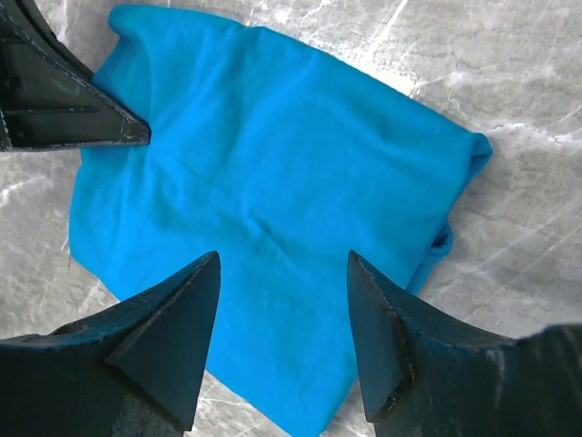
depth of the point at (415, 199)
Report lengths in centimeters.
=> Approx. 17.4 cm
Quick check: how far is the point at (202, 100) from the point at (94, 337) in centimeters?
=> Approx. 18.2 cm
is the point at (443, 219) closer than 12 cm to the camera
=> No
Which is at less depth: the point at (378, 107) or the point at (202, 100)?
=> The point at (378, 107)
